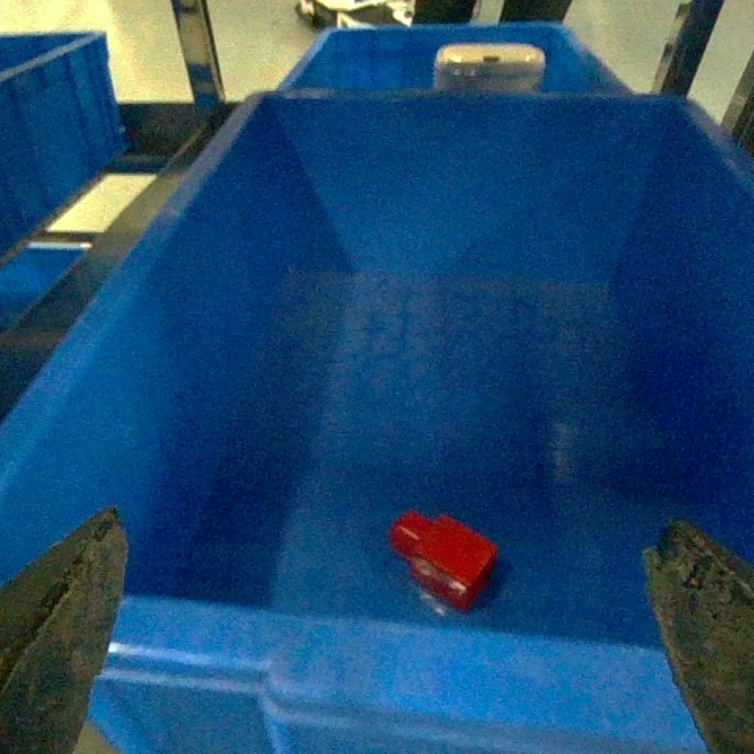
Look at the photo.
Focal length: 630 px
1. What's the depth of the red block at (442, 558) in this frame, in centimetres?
34.6 cm
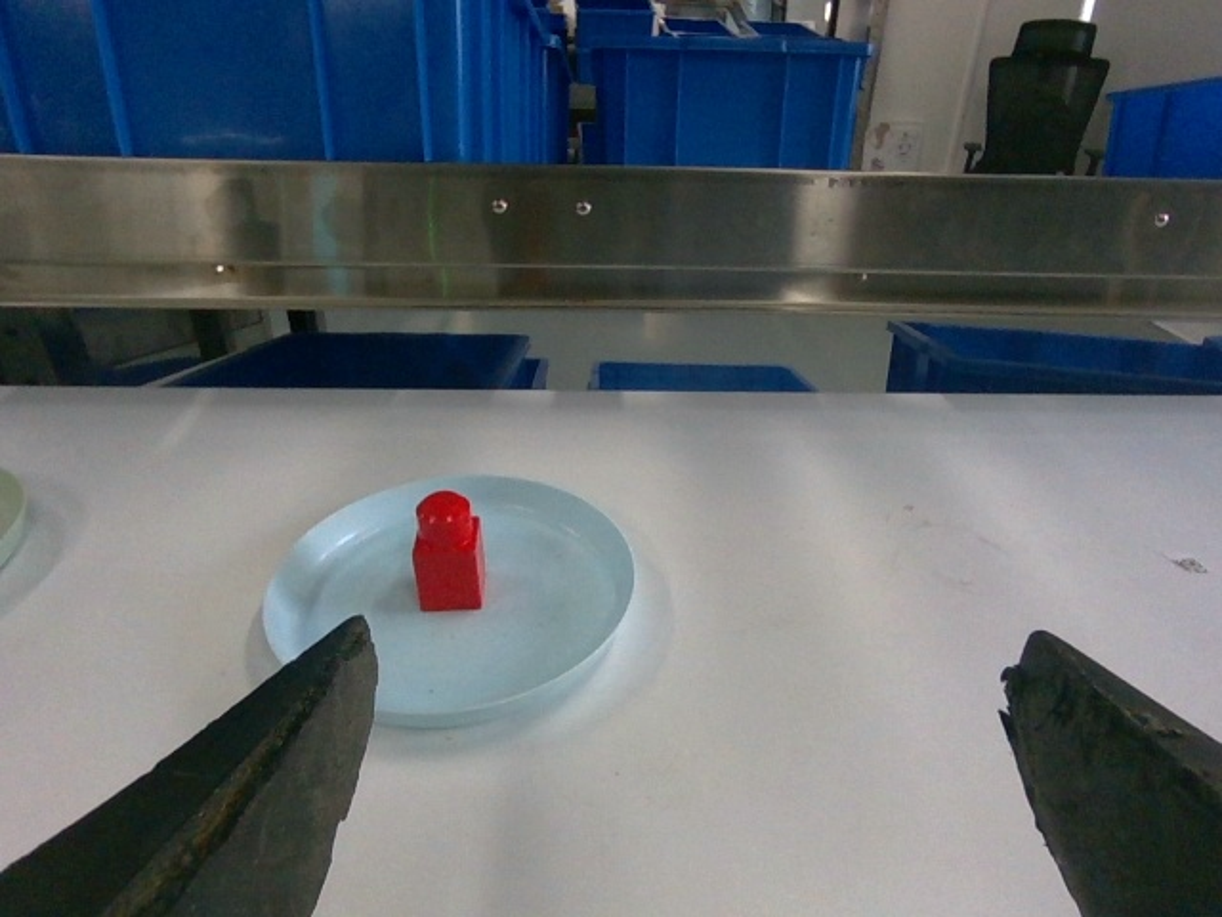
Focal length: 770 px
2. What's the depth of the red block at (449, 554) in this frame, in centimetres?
36.8 cm
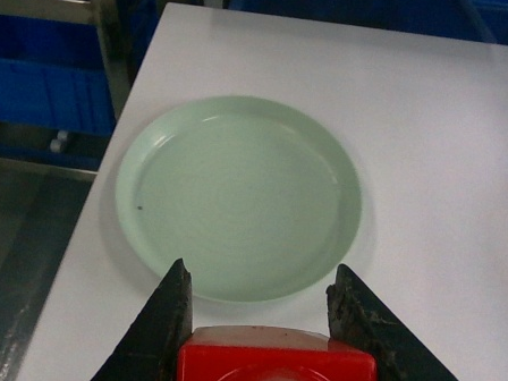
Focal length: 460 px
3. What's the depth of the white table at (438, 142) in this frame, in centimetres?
39.1 cm
